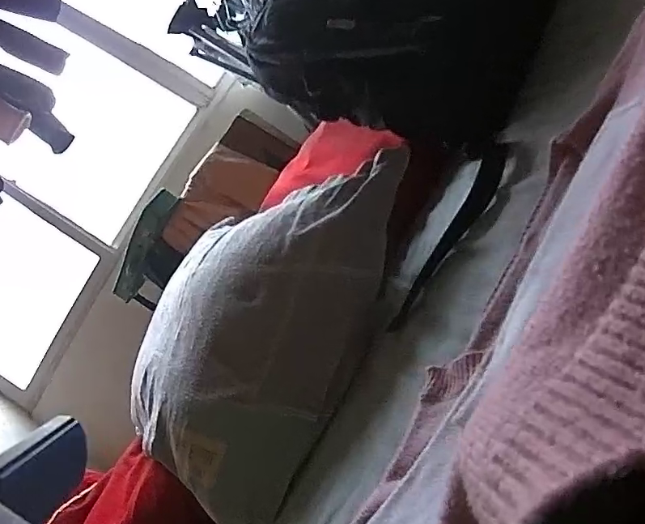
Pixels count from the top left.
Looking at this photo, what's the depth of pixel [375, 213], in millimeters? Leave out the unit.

637

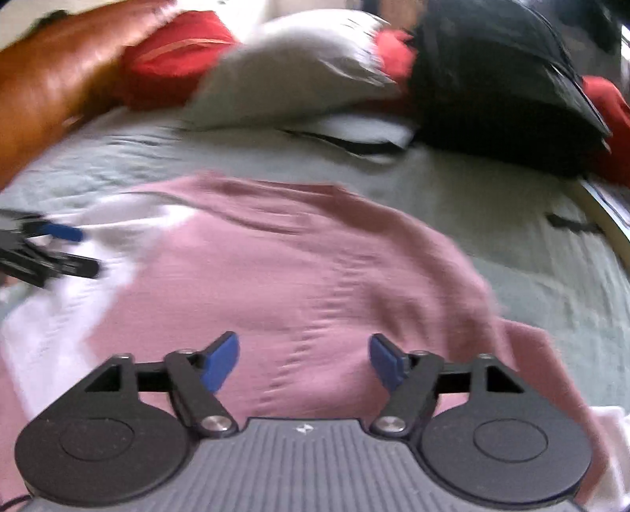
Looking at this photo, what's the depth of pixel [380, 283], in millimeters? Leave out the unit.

231

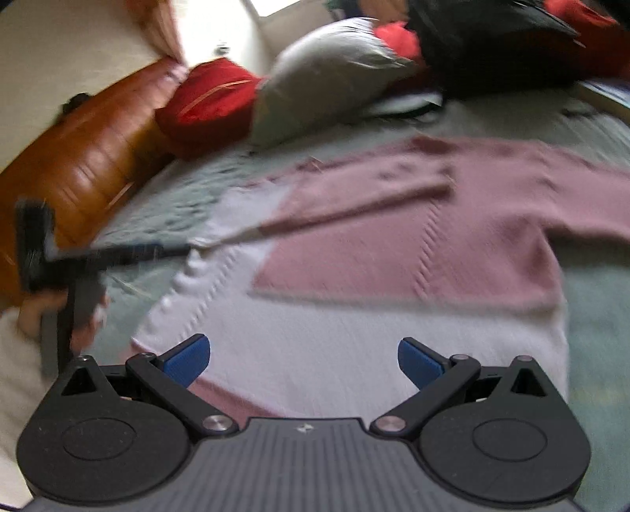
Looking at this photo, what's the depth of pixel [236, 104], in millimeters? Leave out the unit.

854

